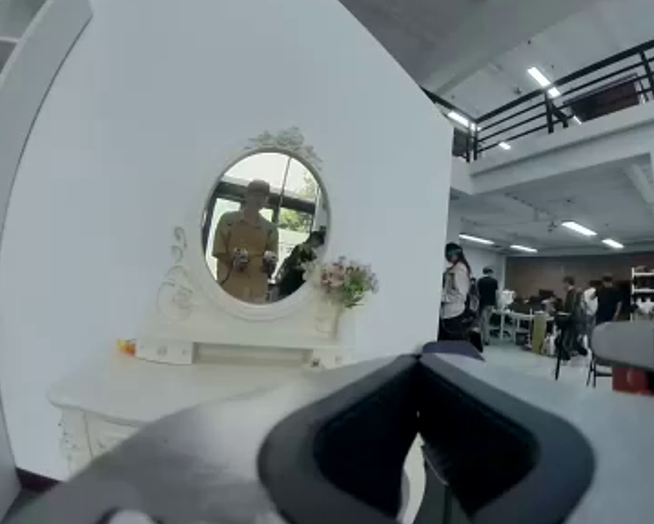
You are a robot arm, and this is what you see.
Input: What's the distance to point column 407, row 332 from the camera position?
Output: Along the camera's viewing axis, point column 407, row 332 is 125.6 centimetres out.
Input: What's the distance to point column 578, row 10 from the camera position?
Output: Along the camera's viewing axis, point column 578, row 10 is 161.6 centimetres out.
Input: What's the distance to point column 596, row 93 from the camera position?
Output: Along the camera's viewing axis, point column 596, row 93 is 168.3 centimetres out.
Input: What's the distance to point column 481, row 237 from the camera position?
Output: Along the camera's viewing axis, point column 481, row 237 is 431.3 centimetres out.
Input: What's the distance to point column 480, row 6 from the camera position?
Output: Along the camera's viewing axis, point column 480, row 6 is 268.1 centimetres out.
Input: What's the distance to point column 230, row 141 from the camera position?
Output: Along the camera's viewing axis, point column 230, row 141 is 94.8 centimetres out.
